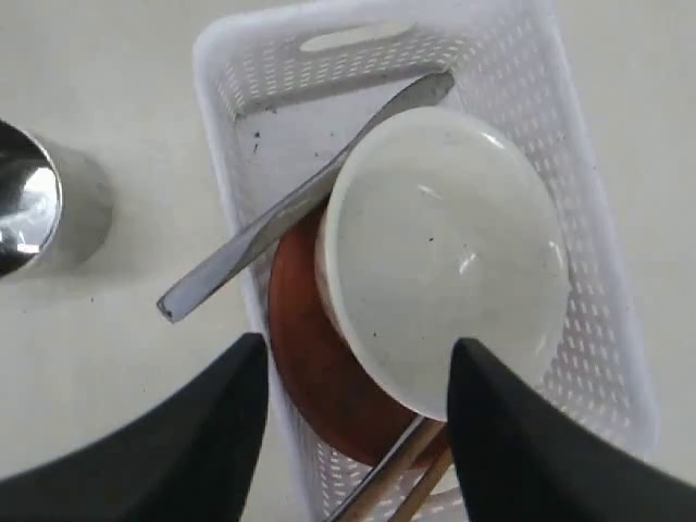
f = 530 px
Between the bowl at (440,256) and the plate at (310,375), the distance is 9.1 cm.
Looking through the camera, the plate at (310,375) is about 22.7 cm away.
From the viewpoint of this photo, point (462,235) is 27.2 cm away.
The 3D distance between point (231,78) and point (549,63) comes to 13.8 cm.
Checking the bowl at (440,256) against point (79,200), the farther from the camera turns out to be the bowl at (440,256).
